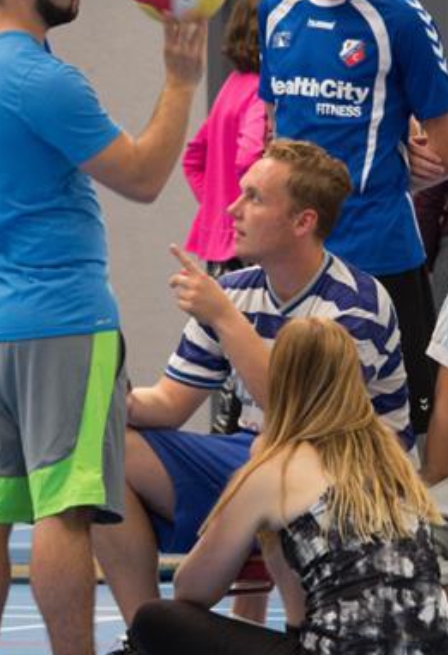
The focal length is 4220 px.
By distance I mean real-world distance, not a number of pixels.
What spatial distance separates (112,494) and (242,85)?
21.7 ft

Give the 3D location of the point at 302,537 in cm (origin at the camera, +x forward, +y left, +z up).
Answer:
(1022, -19, -51)

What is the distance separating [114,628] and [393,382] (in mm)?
3752

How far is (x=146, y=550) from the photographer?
11371 mm

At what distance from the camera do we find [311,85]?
40.3 feet

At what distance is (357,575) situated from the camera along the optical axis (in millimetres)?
10190

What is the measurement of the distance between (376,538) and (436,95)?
240 centimetres

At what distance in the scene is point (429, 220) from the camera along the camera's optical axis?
1650 centimetres

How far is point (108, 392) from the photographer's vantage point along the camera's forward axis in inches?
407

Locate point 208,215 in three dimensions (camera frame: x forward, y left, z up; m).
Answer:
(17.64, 0.06, 0.47)

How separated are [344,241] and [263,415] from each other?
33.1 inches

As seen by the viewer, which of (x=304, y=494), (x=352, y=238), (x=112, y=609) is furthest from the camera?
(x=112, y=609)

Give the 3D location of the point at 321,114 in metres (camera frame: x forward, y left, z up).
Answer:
(12.29, -0.29, 0.62)

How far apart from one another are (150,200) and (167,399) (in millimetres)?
1537

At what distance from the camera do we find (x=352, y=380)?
10344mm

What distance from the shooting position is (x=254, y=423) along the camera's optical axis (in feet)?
39.3

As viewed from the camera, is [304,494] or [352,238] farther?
[352,238]

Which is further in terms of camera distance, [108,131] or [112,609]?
[112,609]

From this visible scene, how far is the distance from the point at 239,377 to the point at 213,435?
624 millimetres

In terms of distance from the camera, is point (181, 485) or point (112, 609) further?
point (112, 609)

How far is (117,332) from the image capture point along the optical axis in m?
10.5

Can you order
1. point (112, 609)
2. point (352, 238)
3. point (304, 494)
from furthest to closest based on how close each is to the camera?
point (112, 609) > point (352, 238) > point (304, 494)

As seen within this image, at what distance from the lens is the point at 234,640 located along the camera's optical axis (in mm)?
10325
